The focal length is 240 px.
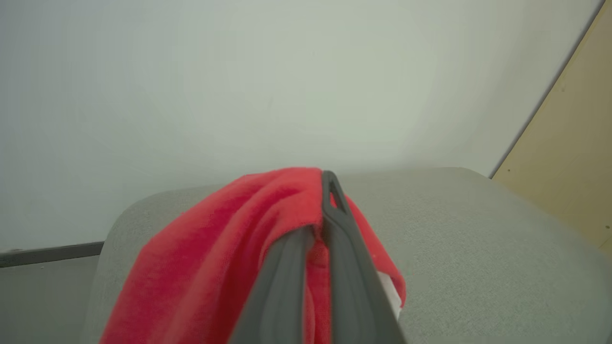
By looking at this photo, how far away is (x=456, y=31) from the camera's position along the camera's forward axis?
1.988 feet

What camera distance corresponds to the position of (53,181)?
516mm

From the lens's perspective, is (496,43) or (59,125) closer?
(59,125)

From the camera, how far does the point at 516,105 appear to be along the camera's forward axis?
0.846 meters

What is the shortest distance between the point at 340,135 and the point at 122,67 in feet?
1.735

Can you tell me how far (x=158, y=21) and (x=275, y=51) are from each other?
0.227 metres

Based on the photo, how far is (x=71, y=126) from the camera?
472mm

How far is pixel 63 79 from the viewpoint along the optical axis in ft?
1.387

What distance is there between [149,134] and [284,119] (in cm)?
31.9

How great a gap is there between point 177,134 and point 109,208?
275 millimetres

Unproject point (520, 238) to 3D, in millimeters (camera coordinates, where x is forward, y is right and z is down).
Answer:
(512, 482, 108)

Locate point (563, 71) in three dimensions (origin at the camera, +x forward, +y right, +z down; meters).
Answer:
(0.766, 0.899, -0.414)

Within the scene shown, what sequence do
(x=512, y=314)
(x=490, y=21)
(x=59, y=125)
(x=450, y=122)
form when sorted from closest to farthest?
1. (x=512, y=314)
2. (x=59, y=125)
3. (x=490, y=21)
4. (x=450, y=122)

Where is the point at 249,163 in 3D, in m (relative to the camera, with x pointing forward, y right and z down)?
(0.661, -0.158, -0.076)

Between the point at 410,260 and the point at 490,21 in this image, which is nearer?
the point at 410,260

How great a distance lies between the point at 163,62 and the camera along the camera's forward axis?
1.524 ft

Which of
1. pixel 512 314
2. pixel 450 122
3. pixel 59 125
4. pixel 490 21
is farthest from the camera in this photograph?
pixel 450 122

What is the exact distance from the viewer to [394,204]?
1.671 feet

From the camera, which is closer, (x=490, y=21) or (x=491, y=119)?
(x=490, y=21)

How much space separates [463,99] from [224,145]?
75.6cm

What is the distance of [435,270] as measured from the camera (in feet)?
1.251

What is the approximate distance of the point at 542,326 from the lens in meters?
0.337

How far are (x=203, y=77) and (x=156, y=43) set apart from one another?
9.9cm
